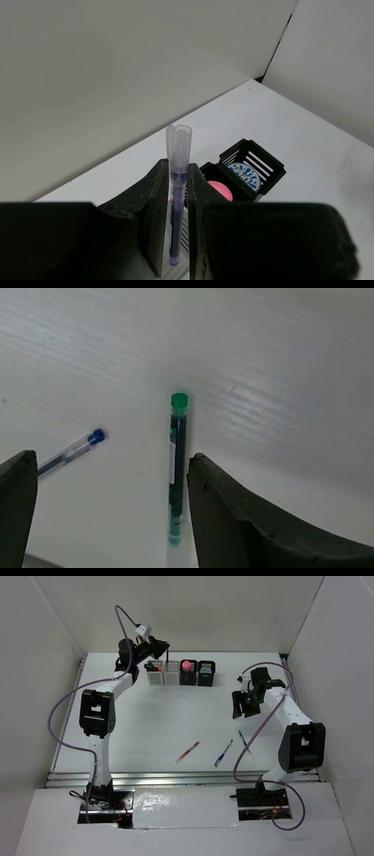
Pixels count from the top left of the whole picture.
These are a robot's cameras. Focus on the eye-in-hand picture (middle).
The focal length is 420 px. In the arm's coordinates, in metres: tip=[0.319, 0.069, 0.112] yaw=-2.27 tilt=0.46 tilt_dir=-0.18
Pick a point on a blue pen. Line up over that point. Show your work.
Blue pen: at (70, 454)
Going straight down, the gripper lands at: (159, 362)
Gap right in the picture ≈ -0.057 m
Gap up in the picture ≈ -0.070 m
Picture right, in the arm's axes = (cos(yaw), sin(yaw)) = (cos(-2.27), sin(-2.27)) = (-0.644, -0.765)
Picture up, in the arm's axes = (-sin(yaw), cos(yaw)) = (0.765, -0.644)
Move = gap right × picture right + gap up × picture up = -0.057 × (-0.644, -0.765) + (-0.070) × (0.765, -0.644) = (-0.017, 0.089) m
Target = tip + move = (0.319, 0.069) + (-0.017, 0.089) = (0.302, 0.158) m
Length of the move = √((-0.017)² + 0.089²) = 0.091 m
Lined up already (within 0.02 m)? 0.091 ≥ 0.02, so no
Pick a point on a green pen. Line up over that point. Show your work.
Green pen: at (175, 464)
Going straight down, the gripper lands at: (159, 362)
Gap right in the picture ≈ 0.012 m
Gap up in the picture ≈ -0.064 m
Picture right, in the arm's axes = (cos(yaw), sin(yaw)) = (cos(-2.27), sin(-2.27)) = (-0.644, -0.765)
Picture up, in the arm's axes = (-sin(yaw), cos(yaw)) = (0.765, -0.644)
Move = gap right × picture right + gap up × picture up = 0.012 × (-0.644, -0.765) + (-0.064) × (0.765, -0.644) = (-0.057, 0.032) m
Target = tip + move = (0.319, 0.069) + (-0.057, 0.032) = (0.262, 0.101) m
Length of the move = √((-0.057)² + 0.032²) = 0.065 m
Lined up already (within 0.02 m)? 0.065 ≥ 0.02, so no
